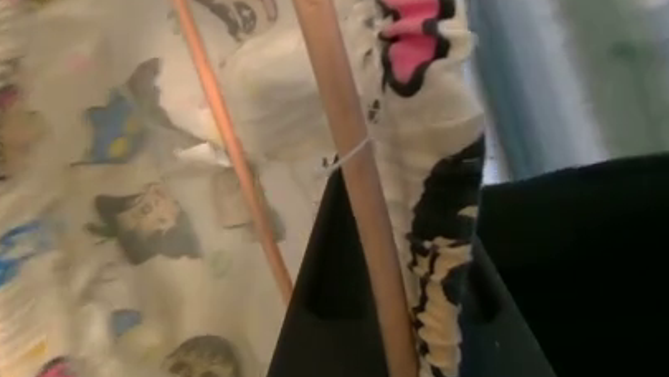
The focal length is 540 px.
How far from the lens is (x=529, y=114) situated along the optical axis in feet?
4.146

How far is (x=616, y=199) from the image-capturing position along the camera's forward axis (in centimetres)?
31.7

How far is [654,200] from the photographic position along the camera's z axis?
0.304 metres

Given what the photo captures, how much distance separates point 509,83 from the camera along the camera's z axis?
1321 millimetres

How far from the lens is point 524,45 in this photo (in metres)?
1.275

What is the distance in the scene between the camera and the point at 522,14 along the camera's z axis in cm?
128.4

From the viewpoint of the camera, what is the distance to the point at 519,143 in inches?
51.47
